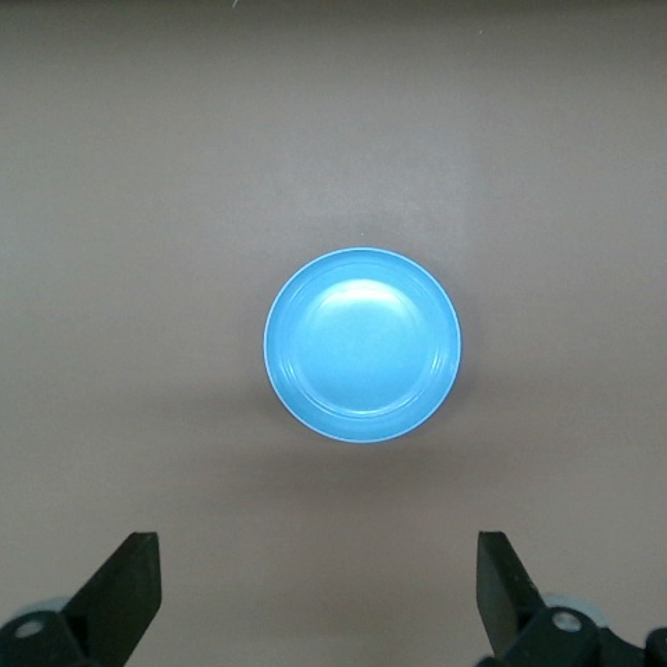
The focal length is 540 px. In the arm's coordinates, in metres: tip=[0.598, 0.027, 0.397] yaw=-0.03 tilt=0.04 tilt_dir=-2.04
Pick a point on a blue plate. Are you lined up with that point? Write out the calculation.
Blue plate: at (360, 334)
Where the gripper would land: (352, 350)
Offset right in the picture ≈ 0.008 m
Offset up in the picture ≈ 0.017 m
Picture right, in the arm's axes = (cos(yaw), sin(yaw)) = (cos(-0.03), sin(-0.03)) = (1.000, -0.030)
Picture up, in the arm's axes = (-sin(yaw), cos(yaw)) = (0.030, 1.000)
Move = offset right · picture right + offset up · picture up = 0.008 · (1.000, -0.030) + 0.017 · (0.030, 1.000) = (0.009, 0.017) m
Target = tip + move = (0.598, 0.027) + (0.009, 0.017) = (0.607, 0.044) m
Distance to move = √(0.009² + 0.017²) = 0.019 m
Lined up (within 0.02 m)? 0.019 < 0.02, so yes
